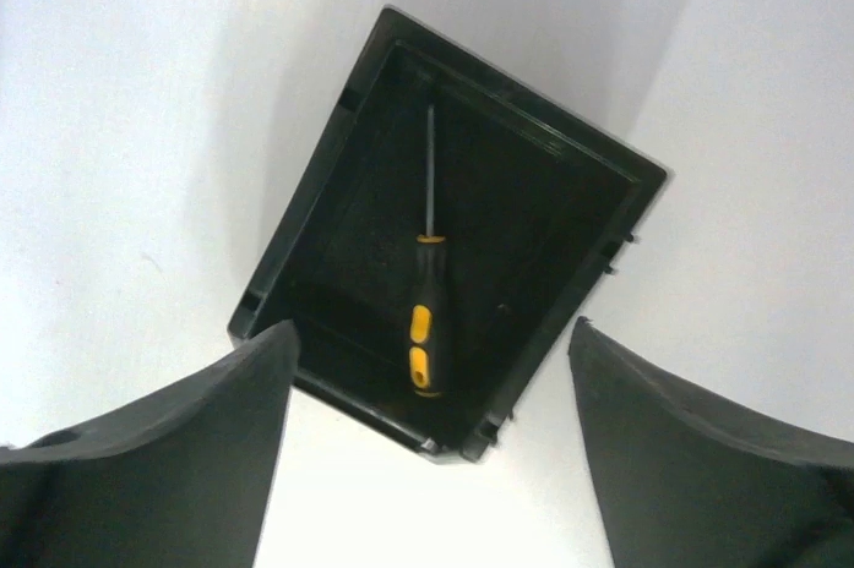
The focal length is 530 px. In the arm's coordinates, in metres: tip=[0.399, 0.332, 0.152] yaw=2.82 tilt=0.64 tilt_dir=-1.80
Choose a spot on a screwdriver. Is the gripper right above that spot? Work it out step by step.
Screwdriver: pixel (427, 312)
Spot straight below the gripper: (452, 242)
Offset right in the picture: about -0.012 m
Offset up in the picture: about -0.034 m
Picture right, in the arm's axes = (cos(yaw), sin(yaw)) = (cos(2.82), sin(2.82)) = (-0.949, 0.316)
Picture up, in the arm's axes = (-sin(yaw), cos(yaw)) = (-0.316, -0.949)
Move = offset right * picture right + offset up * picture up = -0.012 * (-0.949, 0.316) + (-0.034) * (-0.316, -0.949) = (0.022, 0.028) m
Goal = tip + move = (0.399, 0.332) + (0.022, 0.028) = (0.421, 0.360) m
Length of the move = sqrt(0.022^2 + 0.028^2) = 0.036 m
Lined up (within 0.02 m)? 0.036 >= 0.02, so no
